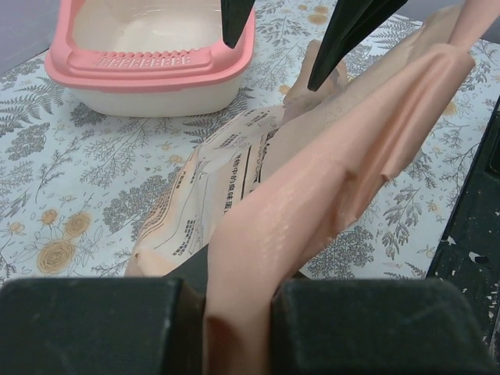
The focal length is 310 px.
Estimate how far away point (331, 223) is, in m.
0.087
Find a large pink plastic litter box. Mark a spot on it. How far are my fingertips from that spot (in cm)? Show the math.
Where the fingertips would meet: pixel (241, 227), depth: about 14.9 cm
Large pink plastic litter box: pixel (105, 55), depth: about 39.8 cm
Ahead = object depth - fingertip depth = 39.8 - 14.9 = 24.9 cm
Right of the fingertips: about -18.1 cm
Down from the fingertips: about -19.5 cm
Distance = sqrt(ahead^2 + right^2 + down^2) = sqrt(24.9^2 + (-18.1)^2 + (-19.5)^2) = 36.4 cm
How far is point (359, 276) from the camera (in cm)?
31.8
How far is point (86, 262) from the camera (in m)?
0.330
